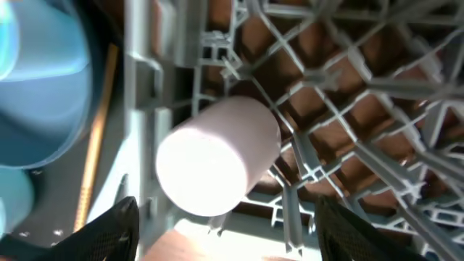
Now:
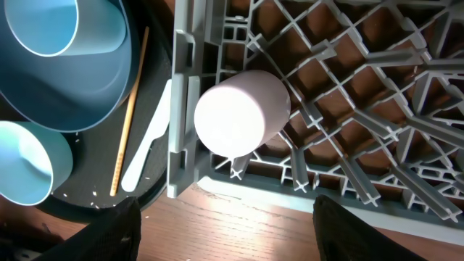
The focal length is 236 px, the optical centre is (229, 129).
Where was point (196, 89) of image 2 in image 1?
[165, 122]
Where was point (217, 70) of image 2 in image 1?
[194, 97]
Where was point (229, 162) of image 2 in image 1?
hidden
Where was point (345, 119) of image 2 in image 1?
[345, 152]
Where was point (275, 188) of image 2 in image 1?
[265, 232]
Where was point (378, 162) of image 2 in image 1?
[383, 200]
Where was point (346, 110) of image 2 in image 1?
[346, 141]
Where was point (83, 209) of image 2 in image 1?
[42, 249]
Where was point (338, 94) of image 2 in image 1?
[337, 125]
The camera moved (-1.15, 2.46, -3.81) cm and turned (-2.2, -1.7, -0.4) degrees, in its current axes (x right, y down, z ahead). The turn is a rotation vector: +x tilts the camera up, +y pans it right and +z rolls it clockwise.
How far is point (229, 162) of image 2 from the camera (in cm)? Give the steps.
Match in image 1: hidden, so can't triangulate
Estimated depth ~ 28.3 cm
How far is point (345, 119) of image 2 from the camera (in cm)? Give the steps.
Match in image 1: (345, 152)
Lens distortion: small
Corrected for the turn = (345, 152) rotated by (2.2, 1.7, 0.4) degrees = (353, 144)
Parallax in y = 144 - 119 = 25 px
Pixels from centre = 144 - 129 = 15 px
Depth = (focal length * move down - pixels from centre * move ahead) / parallax = (236 * 2.46 - 15 * (-3.81)) / 25 = (580.56 - (-57.15)) / 25 = 637.71 / 25 = 25.5 cm
